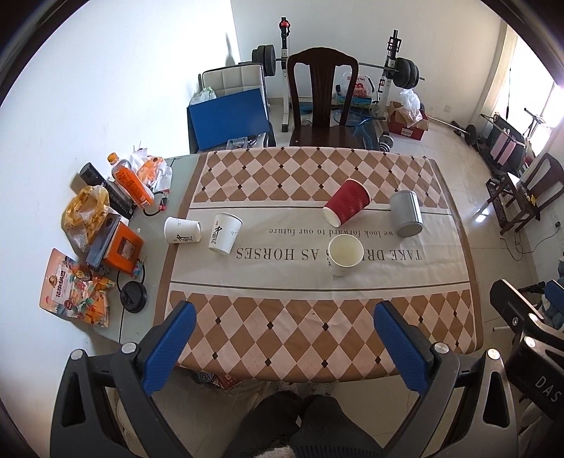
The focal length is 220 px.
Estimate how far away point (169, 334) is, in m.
0.08
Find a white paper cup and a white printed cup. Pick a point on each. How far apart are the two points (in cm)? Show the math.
White paper cup: pixel (345, 254), depth ≈ 45.7 cm
White printed cup: pixel (225, 233), depth ≈ 51.5 cm
Difference across the image ≈ 27.9 cm
Depth difference = 51.5 - 45.7 = 5.8 cm
Distance = sqrt(difference across the image^2 + depth difference^2) = sqrt(27.9^2 + 5.8^2) = 28.5 cm
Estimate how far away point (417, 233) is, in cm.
51.5
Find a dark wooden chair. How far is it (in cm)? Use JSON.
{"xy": [322, 102], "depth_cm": 117.0}
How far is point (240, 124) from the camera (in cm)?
117.0
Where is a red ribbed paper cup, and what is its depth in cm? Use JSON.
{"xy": [347, 206], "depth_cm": 52.3}
